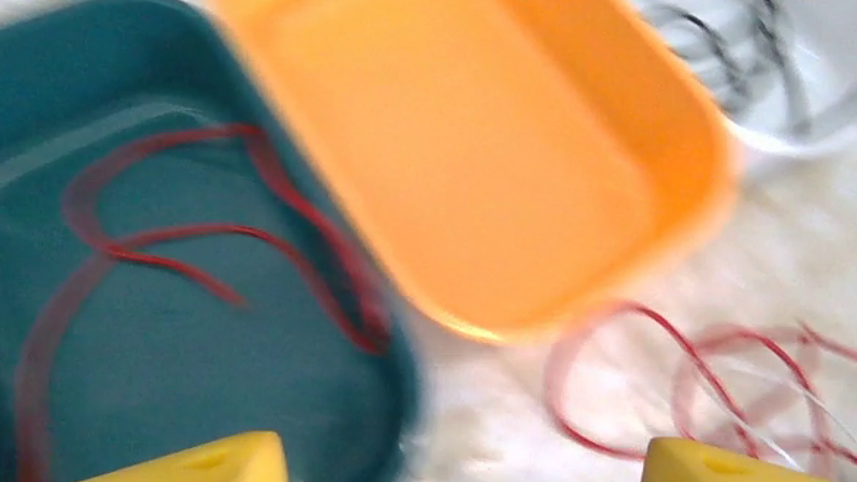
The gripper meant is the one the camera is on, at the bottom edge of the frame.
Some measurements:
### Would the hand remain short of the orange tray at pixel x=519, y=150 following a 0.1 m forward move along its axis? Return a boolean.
True

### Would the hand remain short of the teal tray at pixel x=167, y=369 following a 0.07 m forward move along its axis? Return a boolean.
True

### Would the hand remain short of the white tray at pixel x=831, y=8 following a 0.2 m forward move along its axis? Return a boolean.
True

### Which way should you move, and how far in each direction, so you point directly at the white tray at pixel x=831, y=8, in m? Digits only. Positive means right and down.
(0.217, -0.055)

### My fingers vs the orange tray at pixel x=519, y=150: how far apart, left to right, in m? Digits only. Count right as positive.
0.030

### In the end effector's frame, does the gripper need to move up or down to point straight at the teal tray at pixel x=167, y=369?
down

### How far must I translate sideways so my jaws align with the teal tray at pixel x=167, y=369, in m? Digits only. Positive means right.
-0.130

